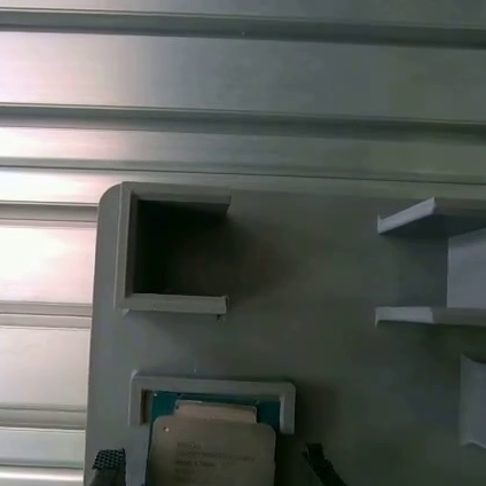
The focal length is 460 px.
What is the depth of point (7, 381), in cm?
17.9
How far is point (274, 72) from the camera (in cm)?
18.4
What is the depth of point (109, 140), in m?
0.183
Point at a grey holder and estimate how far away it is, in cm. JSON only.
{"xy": [478, 266], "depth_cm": 15.5}
